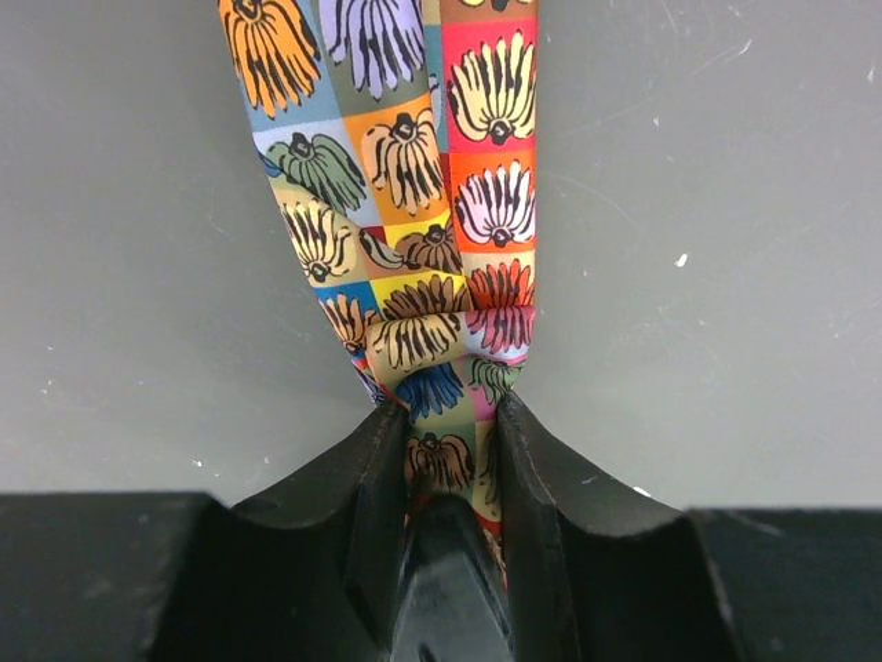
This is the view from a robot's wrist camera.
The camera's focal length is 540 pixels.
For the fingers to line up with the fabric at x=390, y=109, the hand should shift 1.1 cm left.
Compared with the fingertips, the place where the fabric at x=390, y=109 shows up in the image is higher.
